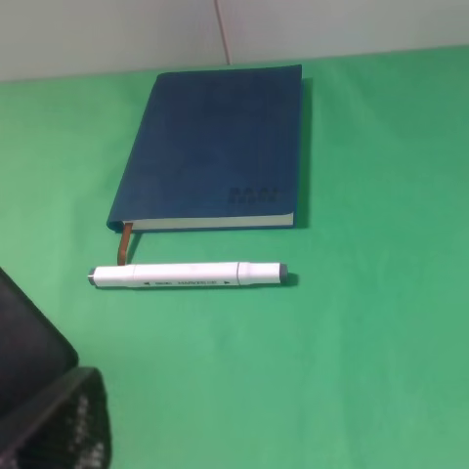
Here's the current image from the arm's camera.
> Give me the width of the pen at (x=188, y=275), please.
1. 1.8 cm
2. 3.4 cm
1. 1.8 cm
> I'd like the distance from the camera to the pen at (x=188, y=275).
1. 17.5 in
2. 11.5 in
1. 17.5 in
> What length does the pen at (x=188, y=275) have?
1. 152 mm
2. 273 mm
1. 152 mm
